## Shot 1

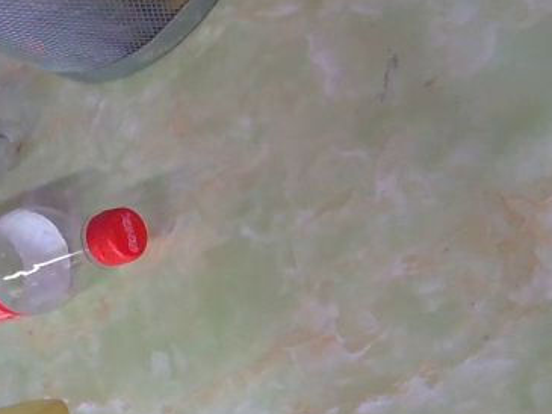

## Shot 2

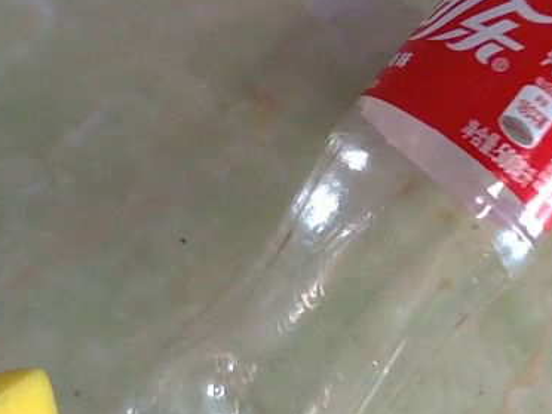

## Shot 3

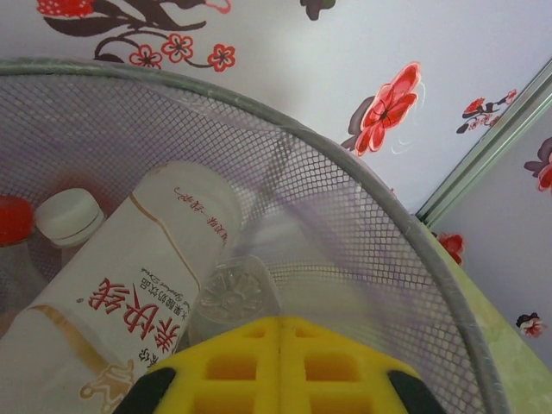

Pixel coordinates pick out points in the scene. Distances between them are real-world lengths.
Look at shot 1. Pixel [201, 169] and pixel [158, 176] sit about 33 mm from each other.
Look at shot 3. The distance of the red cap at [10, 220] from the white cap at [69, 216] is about 26 mm.
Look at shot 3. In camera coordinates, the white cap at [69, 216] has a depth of 182 mm.
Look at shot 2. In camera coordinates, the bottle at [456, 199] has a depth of 134 mm.
